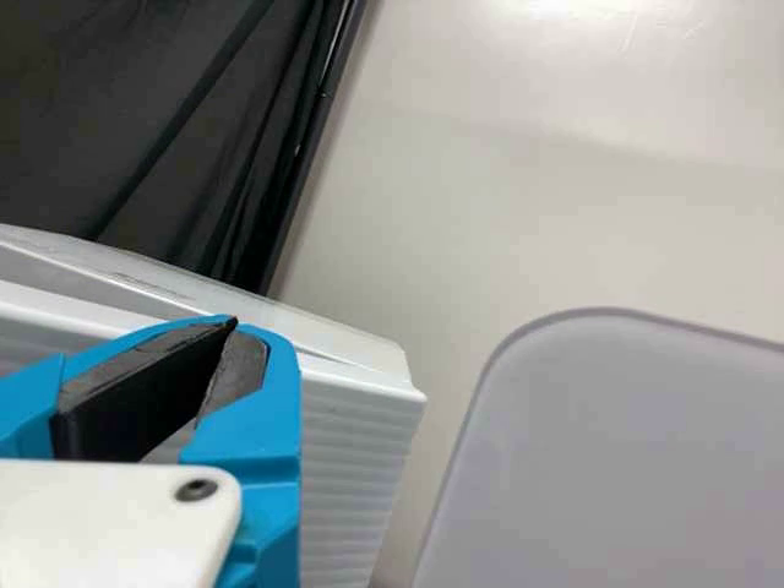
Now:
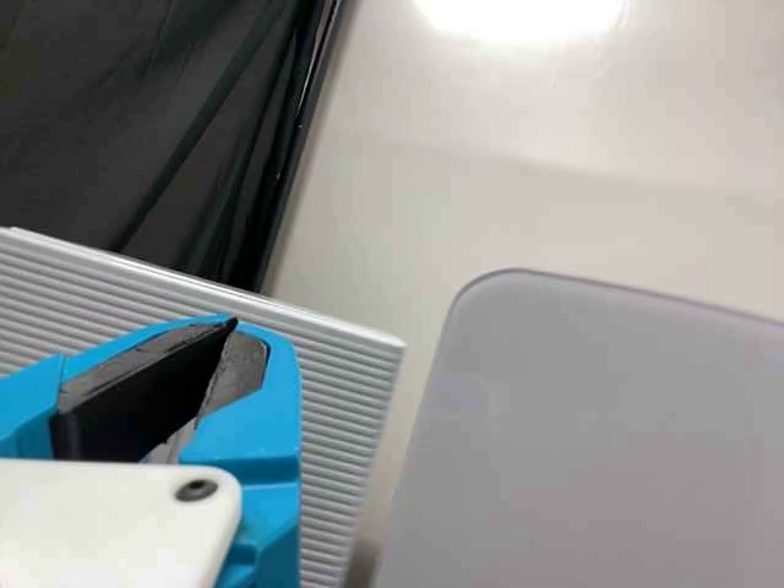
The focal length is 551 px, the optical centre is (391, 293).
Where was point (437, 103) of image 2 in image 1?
[484, 69]
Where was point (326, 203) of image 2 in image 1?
[349, 184]
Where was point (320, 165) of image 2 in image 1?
[345, 140]
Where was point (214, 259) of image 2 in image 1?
[220, 243]
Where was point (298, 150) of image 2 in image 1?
[321, 121]
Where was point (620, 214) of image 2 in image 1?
[703, 209]
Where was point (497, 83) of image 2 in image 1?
[558, 46]
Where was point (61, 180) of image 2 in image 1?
[25, 144]
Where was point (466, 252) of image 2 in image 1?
[509, 247]
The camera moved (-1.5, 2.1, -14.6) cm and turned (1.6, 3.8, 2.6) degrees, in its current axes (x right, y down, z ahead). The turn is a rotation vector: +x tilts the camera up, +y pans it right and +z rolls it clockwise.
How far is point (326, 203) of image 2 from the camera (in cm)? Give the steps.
Same point in image 1: (349, 184)
Lens distortion: small
With the camera's turn undone = (349, 184) rotated by (-1.6, -3.8, -2.6) degrees = (308, 202)
Disparity in x = 308 - 326 = -18 px
Pixels from centre = 308 - 391 = -83 px
Depth = (focal length * move right - pixels from centre * move ahead) / disparity = (551 * (-1.5) - (-83) * (-14.6)) / (-18) = (-826.5 - 1211.8) / (-18) = -2038.3 / (-18) = 113.2 cm
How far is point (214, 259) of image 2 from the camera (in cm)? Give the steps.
Same point in image 1: (220, 243)
Lens distortion: small
With the camera's turn undone = (220, 243) rotated by (-1.6, -3.8, -2.6) degrees = (178, 266)
Disparity in x = 178 - 214 = -36 px
Pixels from centre = 178 - 391 = -213 px
Depth = (focal length * move right - pixels from centre * move ahead) / disparity = (551 * (-1.5) - (-213) * (-14.6)) / (-36) = (-826.5 - 3109.8) / (-36) = -3936.3 / (-36) = 109.3 cm
